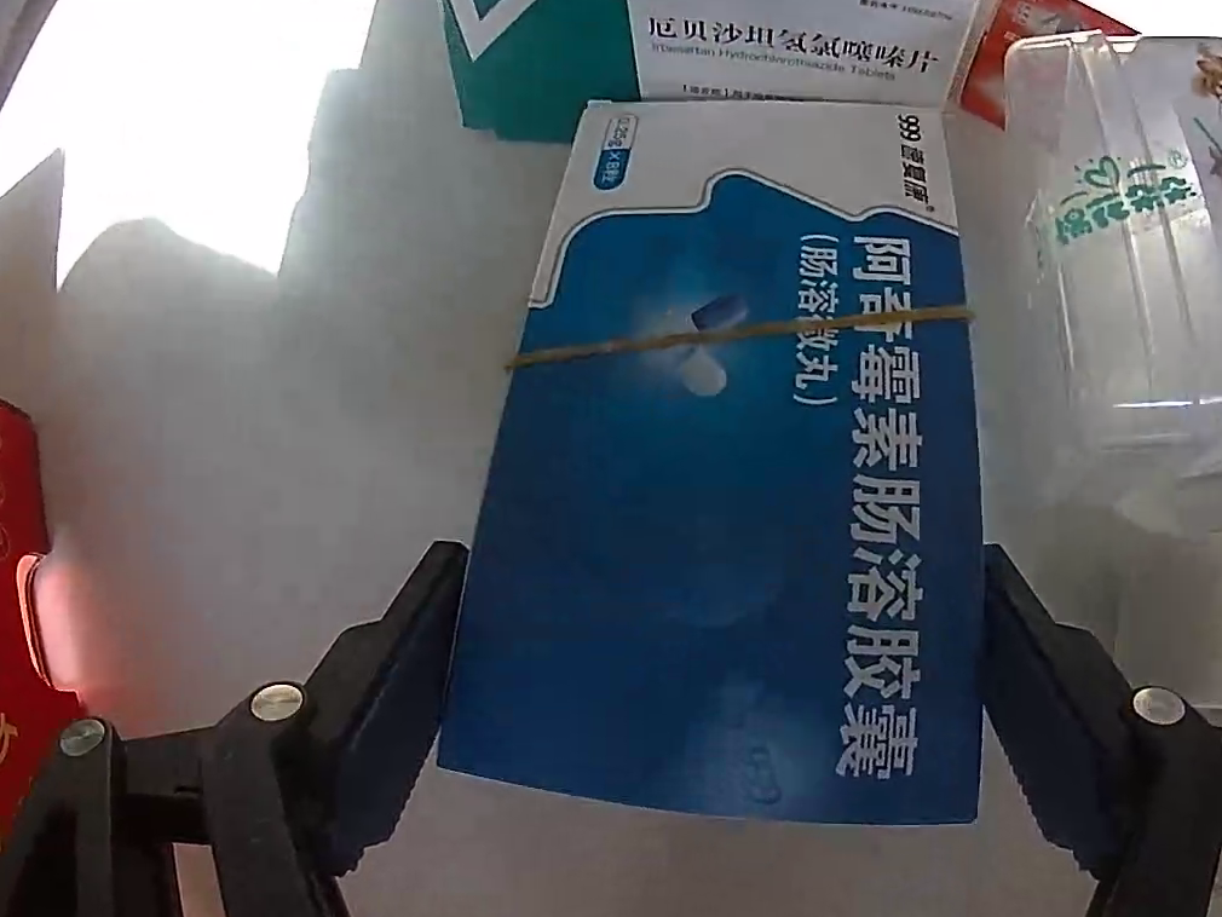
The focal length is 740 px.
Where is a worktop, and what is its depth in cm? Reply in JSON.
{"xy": [243, 270], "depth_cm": 15.6}
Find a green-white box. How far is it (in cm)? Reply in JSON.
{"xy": [715, 28], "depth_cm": 13.4}
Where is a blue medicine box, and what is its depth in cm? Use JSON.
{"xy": [739, 439], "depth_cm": 10.6}
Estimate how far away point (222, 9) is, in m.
0.193
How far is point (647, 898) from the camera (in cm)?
10.8
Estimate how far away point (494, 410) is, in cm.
14.1
